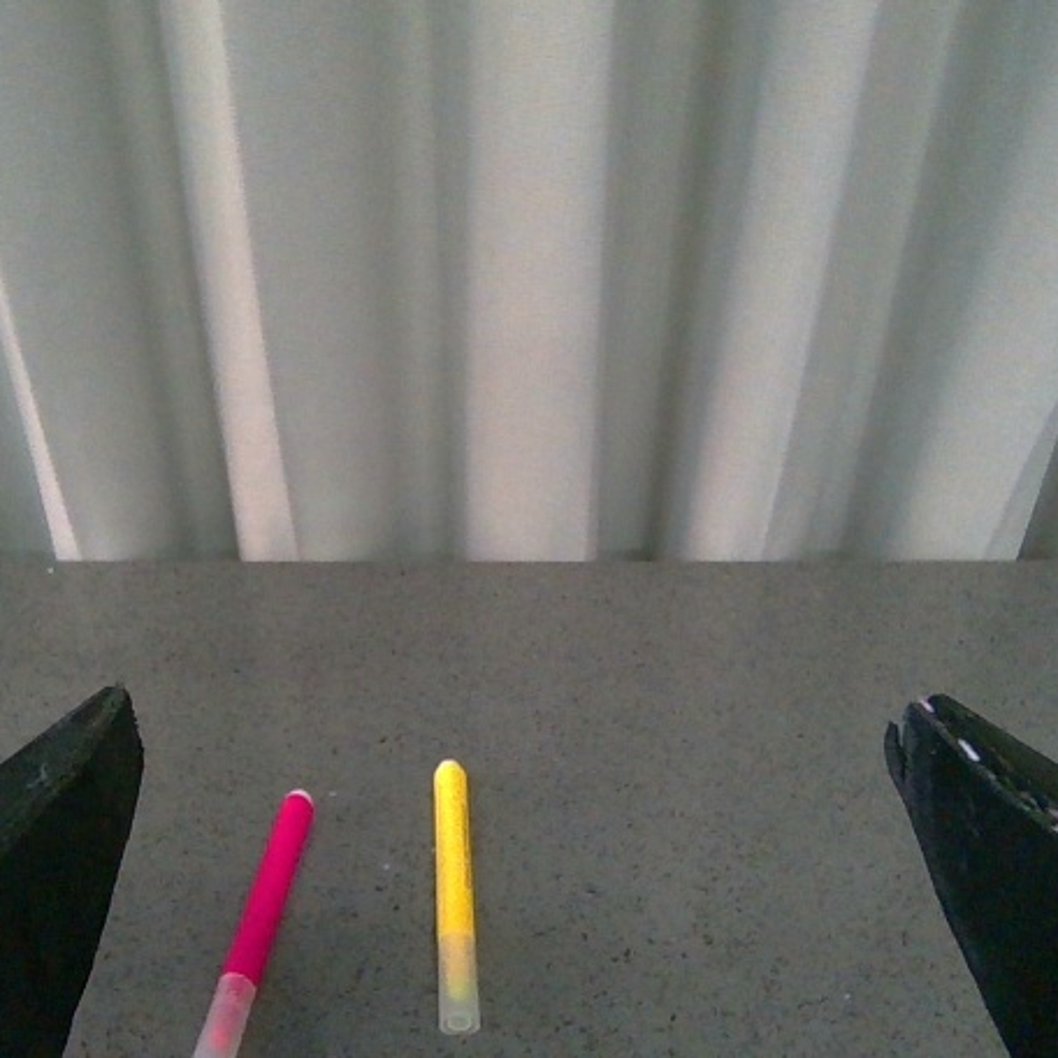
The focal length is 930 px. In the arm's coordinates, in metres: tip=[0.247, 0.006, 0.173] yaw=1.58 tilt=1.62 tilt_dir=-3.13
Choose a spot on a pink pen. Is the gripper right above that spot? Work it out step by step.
Pink pen: pixel (240, 977)
Spot straight below the gripper: below the picture
Offset right in the picture: about -0.092 m
Offset up in the picture: about 0.158 m
Picture right, in the arm's axes = (cos(yaw), sin(yaw)) = (cos(1.58), sin(1.58)) = (-0.009, 1.000)
Picture up, in the arm's axes = (-sin(yaw), cos(yaw)) = (-1.000, -0.009)
Move = offset right * picture right + offset up * picture up = -0.092 * (-0.009, 1.000) + 0.158 * (-1.000, -0.009) = (-0.157, -0.093) m
Goal = tip + move = (0.247, 0.006) + (-0.157, -0.093) = (0.090, -0.087) m
Length of the move = sqrt((-0.157)^2 + (-0.093)^2) = 0.182 m
Lined up (within 0.02 m)? 0.182 >= 0.02, so no
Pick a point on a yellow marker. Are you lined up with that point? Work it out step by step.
Yellow marker: pixel (453, 796)
Spot straight below the gripper: below the picture
Offset right in the picture: about -0.007 m
Offset up in the picture: about 0.252 m
Picture right, in the arm's axes = (cos(yaw), sin(yaw)) = (cos(1.58), sin(1.58)) = (-0.009, 1.000)
Picture up, in the arm's axes = (-sin(yaw), cos(yaw)) = (-1.000, -0.009)
Move = offset right * picture right + offset up * picture up = -0.007 * (-0.009, 1.000) + 0.252 * (-1.000, -0.009) = (-0.252, -0.009) m
Goal = tip + move = (0.247, 0.006) + (-0.252, -0.009) = (-0.005, -0.003) m
Length of the move = sqrt((-0.252)^2 + (-0.009)^2) = 0.252 m
Lined up (within 0.02 m)? 0.252 >= 0.02, so no
